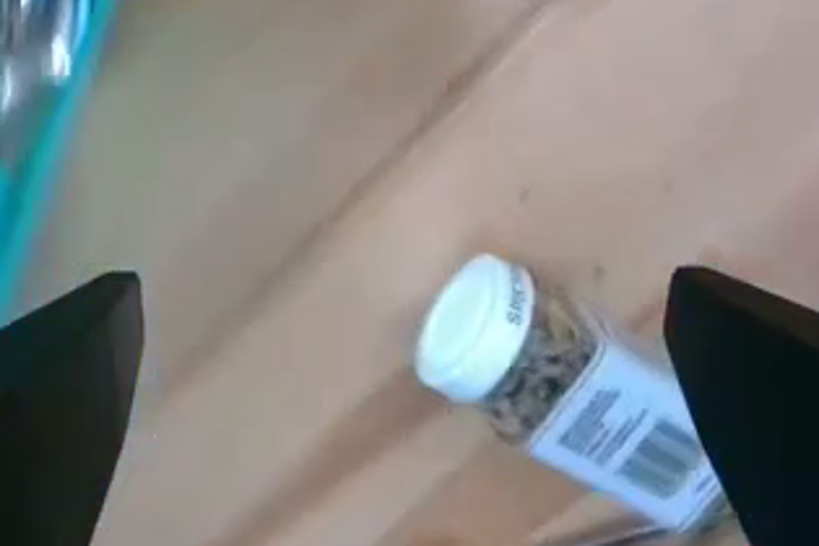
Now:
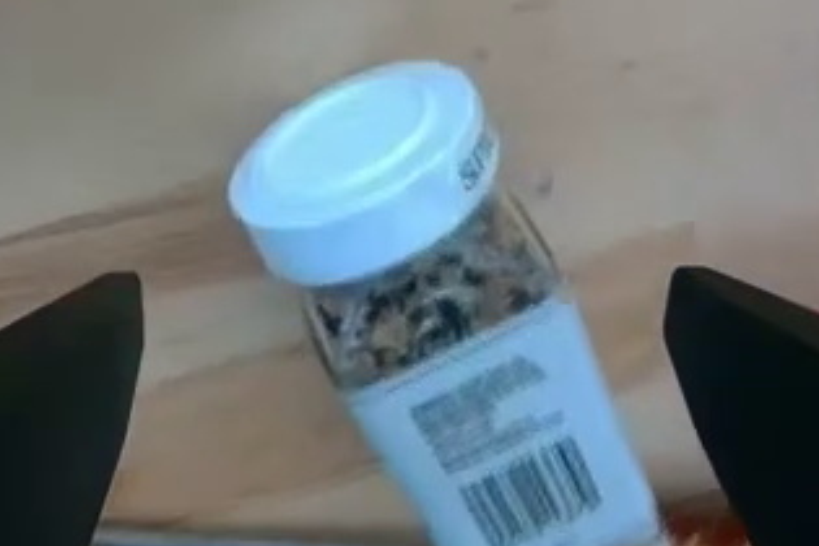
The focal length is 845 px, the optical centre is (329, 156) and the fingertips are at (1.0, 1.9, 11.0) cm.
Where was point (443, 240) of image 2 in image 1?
[522, 351]
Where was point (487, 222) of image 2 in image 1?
[544, 328]
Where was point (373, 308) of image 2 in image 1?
[510, 398]
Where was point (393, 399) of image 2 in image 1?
[546, 438]
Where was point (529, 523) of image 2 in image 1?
[674, 475]
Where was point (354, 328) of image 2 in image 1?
[508, 411]
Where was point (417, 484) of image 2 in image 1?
[594, 480]
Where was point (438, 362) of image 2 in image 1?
[558, 409]
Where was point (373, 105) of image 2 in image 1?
[464, 294]
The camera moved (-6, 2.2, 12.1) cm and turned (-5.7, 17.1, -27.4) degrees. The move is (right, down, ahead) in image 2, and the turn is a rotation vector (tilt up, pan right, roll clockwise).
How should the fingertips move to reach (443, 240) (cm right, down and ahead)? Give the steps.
Match in image 1: (522, 351)
Lens distortion: small
With the camera's turn undone = (522, 351) rotated by (5.7, -17.1, 27.4) degrees = (186, 272)
Parallax in x = 186 - 443 = -257 px
Pixels from centre = 186 - 329 = -143 px
Depth = (focal length * move right - pixels from centre * move ahead) / parallax = (845 * (-6) - (-143) * 12.1) / (-257) = (-5070 - (-1730.3)) / (-257) = -3339.7 / (-257) = 13.0 cm
Right of the camera = (x - centre x) * depth / focal length = (443 - 329) * 13.0 / 845 = 1.8 cm
Down from the camera = (y - centre y) * depth / focal length = (240 - 156) * 13.0 / 845 = 1.3 cm
Offset = (right, down, depth) - fingertips = (1.8, 1.3, 13.0) - (1.0, 1.9, 11.0) = (0.8, -0.6, 2.0) cm
Is that point where the fingertips would close? no
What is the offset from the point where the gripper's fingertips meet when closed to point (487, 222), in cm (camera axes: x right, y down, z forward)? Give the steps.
Match in image 1: (544, 328)
Lens distortion: small
With the camera's turn undone = (544, 328) rotated by (5.7, -17.1, 27.4) degrees = (215, 260)
Parallax in x = 215 - 487 = -272 px
Pixels from centre = 215 - 329 = -114 px
Depth = (focal length * move right - pixels from centre * move ahead) / parallax = (845 * (-6) - (-114) * 12.1) / (-272) = (-5070 - (-1379.4)) / (-272) = -3690.6 / (-272) = 13.6 cm
Right of the camera = (x - centre x) * depth / focal length = (487 - 329) * 13.6 / 845 = 2.5 cm
Down from the camera = (y - centre y) * depth / focal length = (222 - 156) * 13.6 / 845 = 1.1 cm
Offset = (right, down, depth) - fingertips = (2.5, 1.1, 13.6) - (1.0, 1.9, 11.0) = (1.5, -0.8, 2.6) cm
Is that point where the fingertips would close? no
